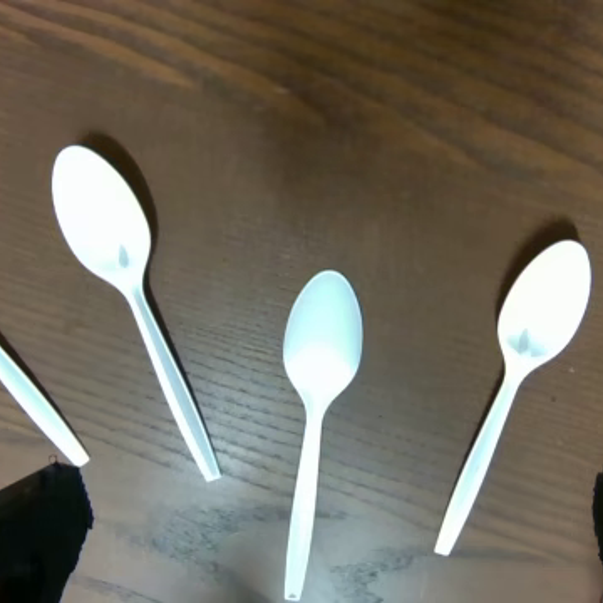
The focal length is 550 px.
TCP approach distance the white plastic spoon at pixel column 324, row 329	156 millimeters
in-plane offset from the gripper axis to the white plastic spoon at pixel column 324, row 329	Left by 4 millimeters and down by 53 millimeters
